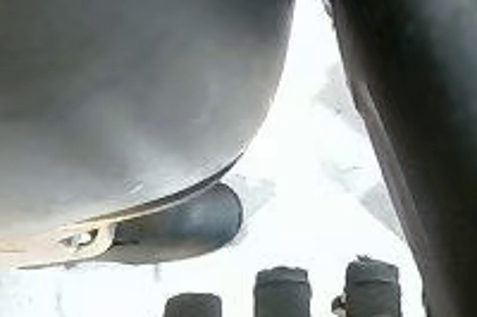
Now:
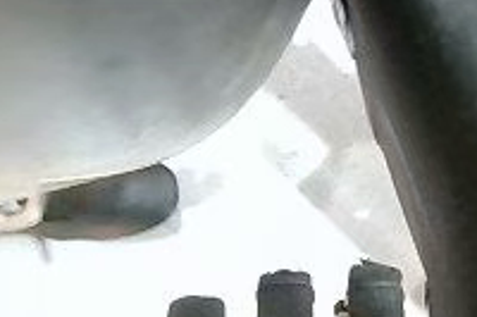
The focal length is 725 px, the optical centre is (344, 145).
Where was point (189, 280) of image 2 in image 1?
hidden
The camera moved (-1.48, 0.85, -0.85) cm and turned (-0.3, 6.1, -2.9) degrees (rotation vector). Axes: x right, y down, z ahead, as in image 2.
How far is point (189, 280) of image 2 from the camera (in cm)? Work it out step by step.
In image 1: hidden, so can't triangulate
Depth by eye ≈ 68.9 cm
